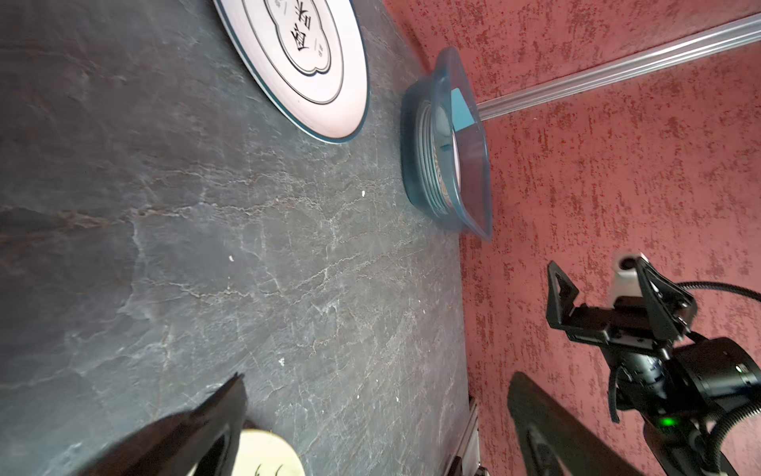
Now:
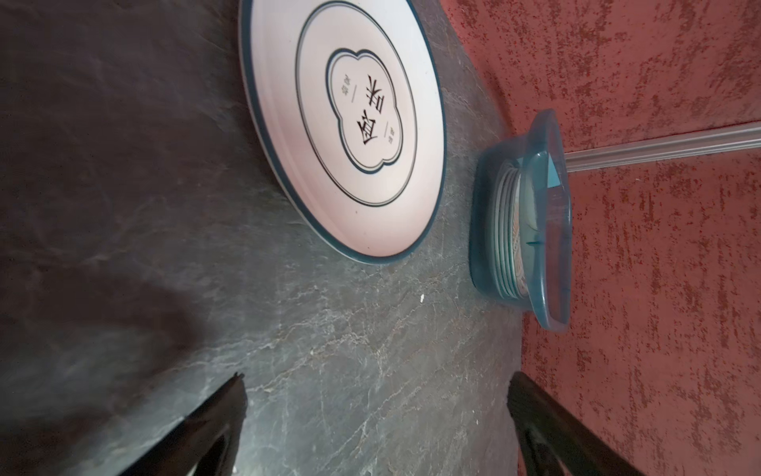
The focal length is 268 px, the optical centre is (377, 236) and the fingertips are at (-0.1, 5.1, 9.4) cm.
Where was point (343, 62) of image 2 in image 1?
out of view
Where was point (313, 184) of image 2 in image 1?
[262, 66]
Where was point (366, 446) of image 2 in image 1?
[329, 287]
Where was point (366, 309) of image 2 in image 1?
[316, 184]
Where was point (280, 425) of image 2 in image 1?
[260, 242]
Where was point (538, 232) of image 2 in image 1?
[448, 137]
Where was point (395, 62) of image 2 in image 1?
out of view
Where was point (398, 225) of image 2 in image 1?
[335, 120]
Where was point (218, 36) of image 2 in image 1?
out of view
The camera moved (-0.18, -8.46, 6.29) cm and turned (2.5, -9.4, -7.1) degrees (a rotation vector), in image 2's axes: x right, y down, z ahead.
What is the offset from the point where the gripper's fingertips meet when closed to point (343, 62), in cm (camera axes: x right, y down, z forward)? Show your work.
Match in image 1: out of view, so can't triangulate
Depth ~ 16.2 cm
Right of the camera ~ -2.1 cm
Down from the camera ~ -9.8 cm
From the fingertips = (right, down, depth) - fingertips = (-2.1, -9.8, 16.2) - (-0.1, 5.1, 9.4) = (-2.0, -14.9, 6.8) cm
If I closed now, would that point be between the fingertips? no
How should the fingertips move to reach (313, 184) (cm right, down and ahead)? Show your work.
Match in image 1: (262, 66)
Lens distortion: small, but non-square pixels can throw off triangulation
Depth ~ 14.3 cm
Right of the camera ~ -3.4 cm
Down from the camera ~ -2.6 cm
From the fingertips = (right, down, depth) - fingertips = (-3.4, -2.6, 14.3) - (-0.1, 5.1, 9.4) = (-3.3, -7.7, 4.9) cm
If I closed now, would that point be between the fingertips? no
